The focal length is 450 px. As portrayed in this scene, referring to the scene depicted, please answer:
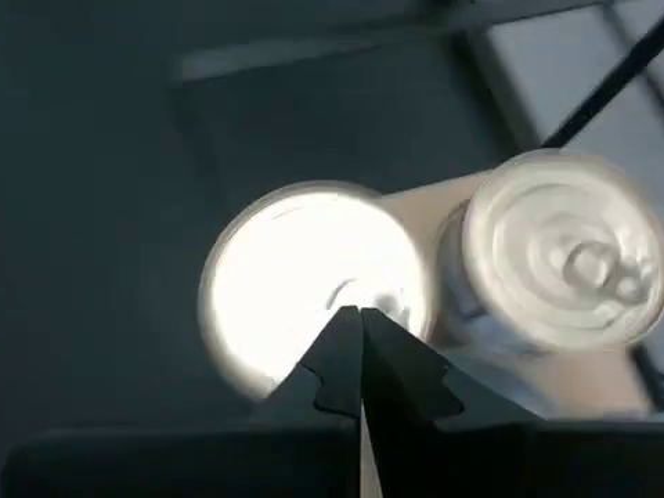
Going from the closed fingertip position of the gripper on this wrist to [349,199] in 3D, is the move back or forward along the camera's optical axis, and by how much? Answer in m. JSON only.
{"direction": "forward", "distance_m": 0.074}

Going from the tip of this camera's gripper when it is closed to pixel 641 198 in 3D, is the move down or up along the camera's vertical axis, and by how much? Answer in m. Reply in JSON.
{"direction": "up", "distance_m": 0.041}

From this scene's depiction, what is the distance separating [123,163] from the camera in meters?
0.32

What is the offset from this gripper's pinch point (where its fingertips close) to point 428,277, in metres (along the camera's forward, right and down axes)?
(0.067, 0.029, -0.008)

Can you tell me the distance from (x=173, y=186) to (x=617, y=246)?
0.27 m

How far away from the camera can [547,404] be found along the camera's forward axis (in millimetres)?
213

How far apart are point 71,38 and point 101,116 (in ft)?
0.26

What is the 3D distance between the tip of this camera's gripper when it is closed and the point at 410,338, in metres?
0.02

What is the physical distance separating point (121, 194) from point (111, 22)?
0.15 metres

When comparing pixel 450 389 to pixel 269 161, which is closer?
pixel 450 389

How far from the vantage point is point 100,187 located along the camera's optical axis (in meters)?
0.31

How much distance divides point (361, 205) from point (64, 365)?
21.6 centimetres

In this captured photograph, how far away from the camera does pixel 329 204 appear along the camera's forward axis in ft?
0.60

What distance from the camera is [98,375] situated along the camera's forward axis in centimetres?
27.0

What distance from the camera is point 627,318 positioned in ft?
0.58

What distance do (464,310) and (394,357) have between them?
0.414ft

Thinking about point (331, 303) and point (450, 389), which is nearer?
point (450, 389)

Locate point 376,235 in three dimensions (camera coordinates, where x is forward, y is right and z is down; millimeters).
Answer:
(180, 18, -5)

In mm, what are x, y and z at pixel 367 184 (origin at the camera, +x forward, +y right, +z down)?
(328, 25, -47)

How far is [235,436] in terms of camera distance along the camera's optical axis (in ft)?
0.11

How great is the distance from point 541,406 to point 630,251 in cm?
8.0

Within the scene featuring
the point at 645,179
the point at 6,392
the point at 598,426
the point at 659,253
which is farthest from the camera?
the point at 645,179

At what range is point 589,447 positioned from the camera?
1.35 inches

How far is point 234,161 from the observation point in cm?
32.5

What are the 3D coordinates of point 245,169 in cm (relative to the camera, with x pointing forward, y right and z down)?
(32.3, -6.3, -5.7)

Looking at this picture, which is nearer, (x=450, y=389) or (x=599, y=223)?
(x=450, y=389)

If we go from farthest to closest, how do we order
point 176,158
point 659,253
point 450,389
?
point 176,158 → point 659,253 → point 450,389
